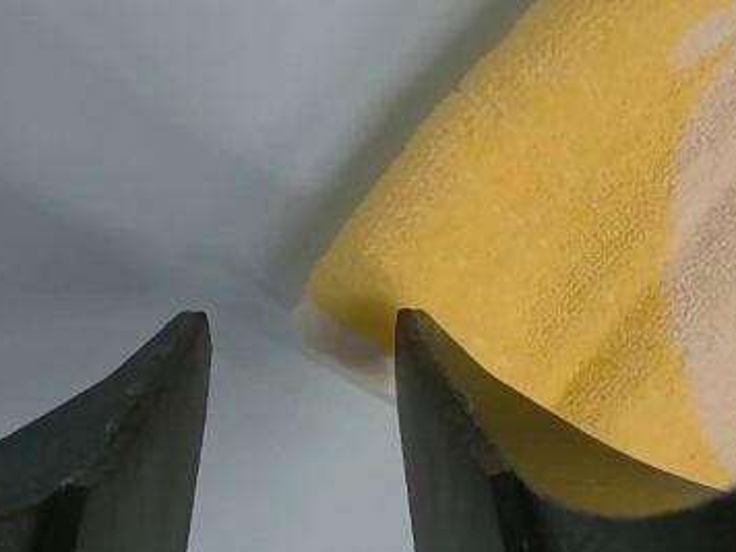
How far forward, along the gripper's axis, is the towel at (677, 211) from the tips of the jaws, in centimeters?
About 3.6 cm along the axis.
On which side, left or right, of the fingers is the towel?
Pretty sure it's right.
